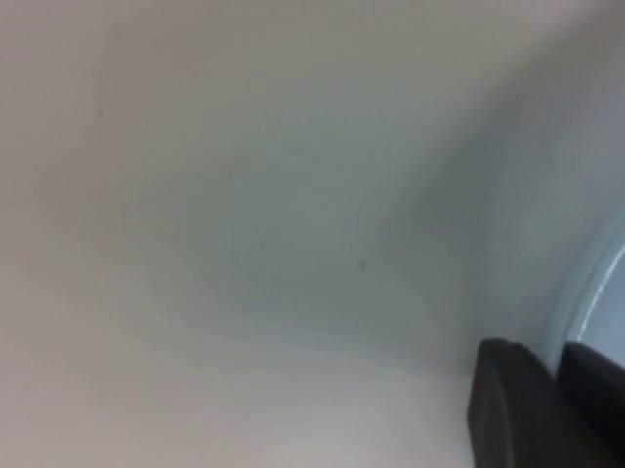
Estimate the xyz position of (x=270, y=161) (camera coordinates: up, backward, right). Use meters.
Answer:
(0.016, -0.118, -0.009)

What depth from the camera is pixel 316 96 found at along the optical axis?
115 mm

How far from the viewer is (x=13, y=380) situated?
0.131 metres

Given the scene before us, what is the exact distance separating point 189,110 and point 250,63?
0.59 inches

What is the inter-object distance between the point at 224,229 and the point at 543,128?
0.215 feet

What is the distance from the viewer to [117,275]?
12.4 centimetres

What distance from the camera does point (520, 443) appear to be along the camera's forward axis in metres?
0.081

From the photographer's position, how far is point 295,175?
11.8 cm

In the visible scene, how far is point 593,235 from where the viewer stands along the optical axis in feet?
0.388

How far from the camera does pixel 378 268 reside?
0.397 feet

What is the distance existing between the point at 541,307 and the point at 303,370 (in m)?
0.051

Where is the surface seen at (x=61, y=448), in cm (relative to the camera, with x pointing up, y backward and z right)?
(-4.6, -13.1, -5.6)

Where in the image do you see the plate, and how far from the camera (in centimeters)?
[610, 283], 12.0 centimeters

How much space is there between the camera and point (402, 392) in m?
0.125

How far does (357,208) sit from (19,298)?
0.073 metres
